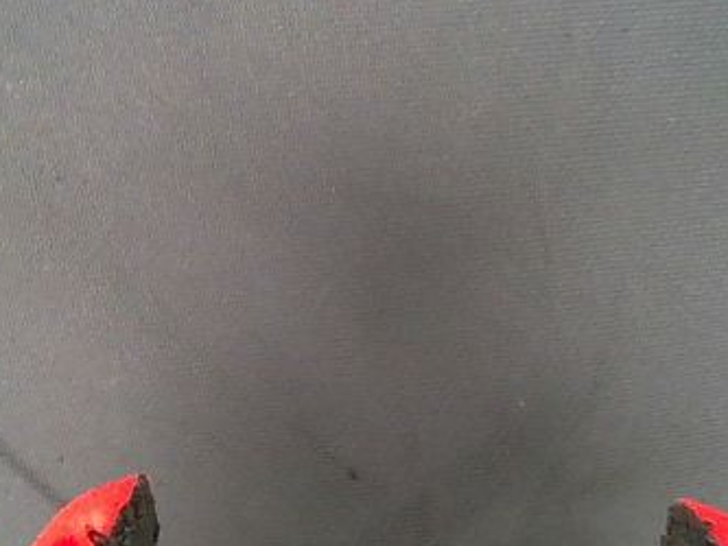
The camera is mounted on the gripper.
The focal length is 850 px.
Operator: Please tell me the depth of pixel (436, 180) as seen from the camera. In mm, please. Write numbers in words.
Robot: one hundred seventy-one millimetres
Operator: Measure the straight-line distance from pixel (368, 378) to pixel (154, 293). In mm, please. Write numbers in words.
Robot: forty-seven millimetres
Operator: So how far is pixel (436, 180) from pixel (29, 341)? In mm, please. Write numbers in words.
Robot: eighty-six millimetres
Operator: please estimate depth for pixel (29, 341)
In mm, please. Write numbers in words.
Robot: one hundred sixty-four millimetres
